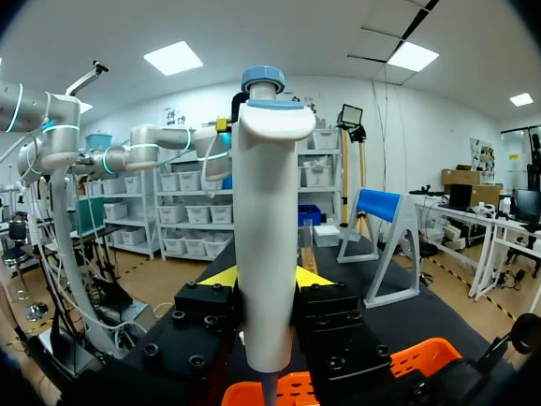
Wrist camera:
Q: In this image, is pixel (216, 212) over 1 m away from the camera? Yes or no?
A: Yes.
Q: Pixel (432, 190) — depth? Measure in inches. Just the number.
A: 98.5
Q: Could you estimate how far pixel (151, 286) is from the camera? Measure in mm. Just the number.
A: 1702
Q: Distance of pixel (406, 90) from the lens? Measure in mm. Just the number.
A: 2350
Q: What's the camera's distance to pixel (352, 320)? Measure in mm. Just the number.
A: 63
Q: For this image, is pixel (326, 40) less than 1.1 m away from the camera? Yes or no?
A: No.
